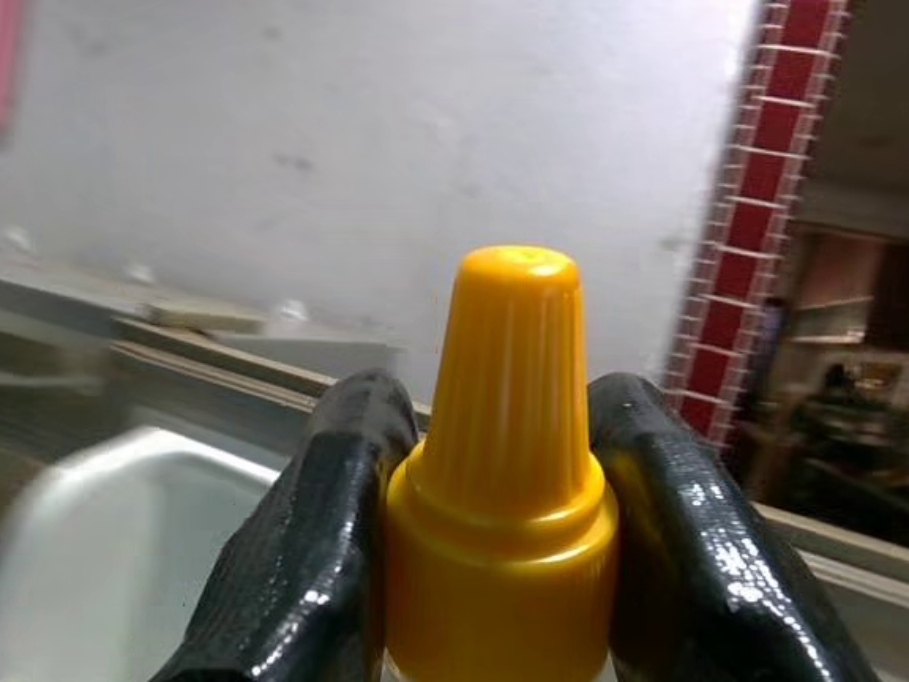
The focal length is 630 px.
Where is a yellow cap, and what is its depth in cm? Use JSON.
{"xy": [502, 505], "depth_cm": 6.5}
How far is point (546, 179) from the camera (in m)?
0.76
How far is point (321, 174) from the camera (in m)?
0.82
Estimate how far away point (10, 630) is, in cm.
21.8
